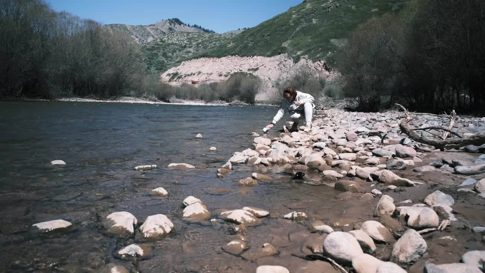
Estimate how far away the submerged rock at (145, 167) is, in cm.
485.2
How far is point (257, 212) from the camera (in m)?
2.996
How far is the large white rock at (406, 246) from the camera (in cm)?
199.4
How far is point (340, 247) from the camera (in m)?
2.047
